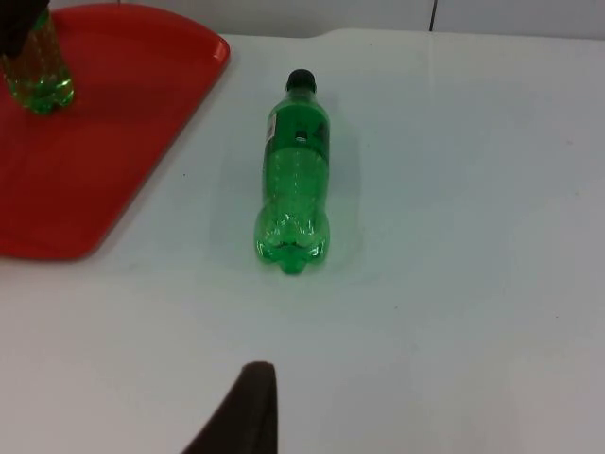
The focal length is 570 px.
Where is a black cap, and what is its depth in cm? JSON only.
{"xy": [301, 78], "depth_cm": 59.5}
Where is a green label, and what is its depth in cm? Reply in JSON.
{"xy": [297, 127], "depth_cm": 51.3}
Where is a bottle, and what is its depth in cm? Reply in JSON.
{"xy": [293, 227], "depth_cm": 44.9}
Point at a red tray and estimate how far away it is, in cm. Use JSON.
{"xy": [146, 63], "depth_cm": 67.7}
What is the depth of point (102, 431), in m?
0.40
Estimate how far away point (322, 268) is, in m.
0.49
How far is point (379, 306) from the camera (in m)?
0.46
